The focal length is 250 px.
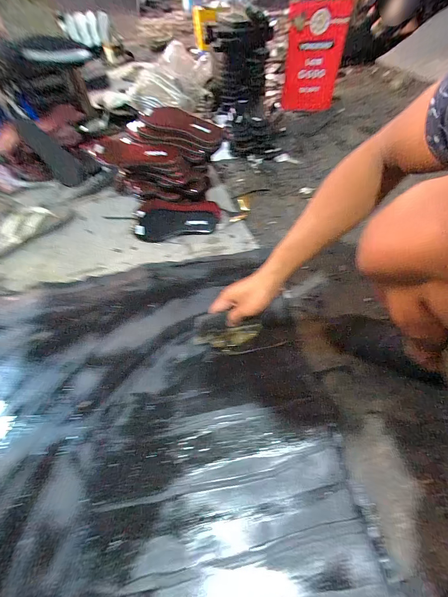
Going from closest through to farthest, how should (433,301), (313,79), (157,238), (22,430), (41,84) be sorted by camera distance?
(433,301) → (22,430) → (157,238) → (41,84) → (313,79)

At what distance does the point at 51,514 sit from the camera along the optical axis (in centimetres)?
39.0

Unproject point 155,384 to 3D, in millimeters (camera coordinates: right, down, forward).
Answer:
(-137, 173, 503)

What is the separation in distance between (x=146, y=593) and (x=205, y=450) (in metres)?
0.181

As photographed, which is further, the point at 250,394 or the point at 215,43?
the point at 215,43

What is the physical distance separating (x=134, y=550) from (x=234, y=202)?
83.0cm

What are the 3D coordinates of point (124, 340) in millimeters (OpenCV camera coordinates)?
(-222, 93, 556)

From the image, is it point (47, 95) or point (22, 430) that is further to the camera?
point (47, 95)

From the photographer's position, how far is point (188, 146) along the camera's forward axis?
2.168 feet

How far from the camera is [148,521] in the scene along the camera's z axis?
38.1 centimetres

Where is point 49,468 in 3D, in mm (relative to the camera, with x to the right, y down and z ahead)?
(-296, 290, 426)

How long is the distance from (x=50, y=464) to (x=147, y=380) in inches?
7.87

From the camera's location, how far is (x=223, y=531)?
14.68 inches

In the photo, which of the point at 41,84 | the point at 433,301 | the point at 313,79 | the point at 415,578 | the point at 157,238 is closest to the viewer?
the point at 433,301

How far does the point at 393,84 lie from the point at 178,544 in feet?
6.105

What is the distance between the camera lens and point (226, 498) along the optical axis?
39.5cm

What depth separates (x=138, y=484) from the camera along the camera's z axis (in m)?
0.407

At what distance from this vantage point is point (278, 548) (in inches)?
14.15

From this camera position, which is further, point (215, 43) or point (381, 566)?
point (215, 43)

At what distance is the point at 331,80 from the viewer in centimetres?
113.1

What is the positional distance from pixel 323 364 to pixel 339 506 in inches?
9.03

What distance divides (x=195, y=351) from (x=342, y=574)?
0.396m

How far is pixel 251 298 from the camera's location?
421mm
